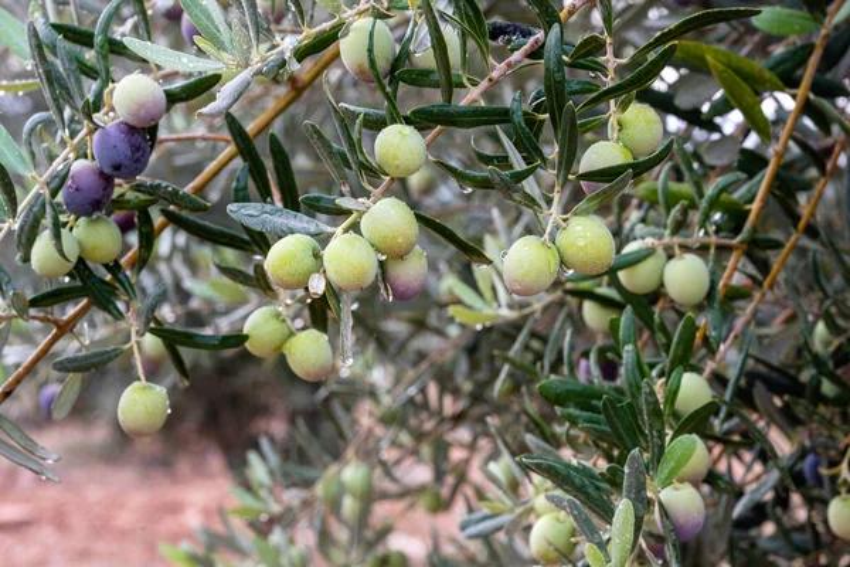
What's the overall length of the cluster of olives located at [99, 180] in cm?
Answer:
Roughly 8.1 centimetres at its longest.
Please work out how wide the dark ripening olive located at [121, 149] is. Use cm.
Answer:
Something like 2.0 centimetres.
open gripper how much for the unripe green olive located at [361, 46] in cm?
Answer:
Something like 1.9 centimetres.
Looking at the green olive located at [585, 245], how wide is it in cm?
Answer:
It's about 2.0 centimetres across.
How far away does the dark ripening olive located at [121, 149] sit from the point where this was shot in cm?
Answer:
49.4 centimetres or so.
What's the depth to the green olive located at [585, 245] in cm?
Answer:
The camera is 44.5 centimetres from the green olive located at [585, 245].
